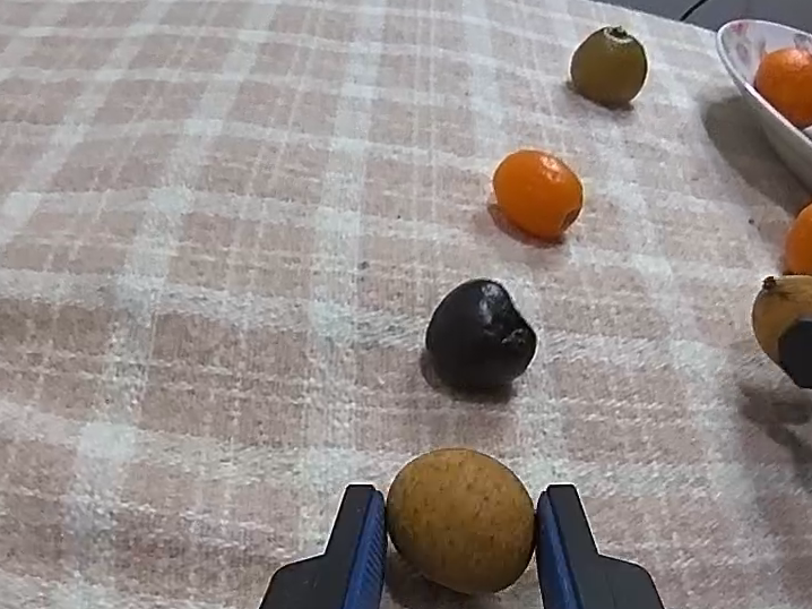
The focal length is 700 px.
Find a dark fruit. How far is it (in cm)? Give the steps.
Location: (477, 336)
Endpoints: (445, 296), (507, 389)
Apparent span = √((507 - 445)² + (389 - 296)²) = 112 px
True span ≈ 2.6 cm
Depth = focal length · true span / apparent span = 700 · 2.6 / 112 = 16.2 cm
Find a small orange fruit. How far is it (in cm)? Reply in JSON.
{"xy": [537, 194], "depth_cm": 20.1}
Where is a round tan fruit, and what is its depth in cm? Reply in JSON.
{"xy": [459, 521], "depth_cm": 11.1}
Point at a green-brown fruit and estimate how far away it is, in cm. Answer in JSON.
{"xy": [609, 66], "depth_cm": 26.7}
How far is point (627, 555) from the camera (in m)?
0.140
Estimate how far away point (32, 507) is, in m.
0.116
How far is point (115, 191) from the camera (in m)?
0.181
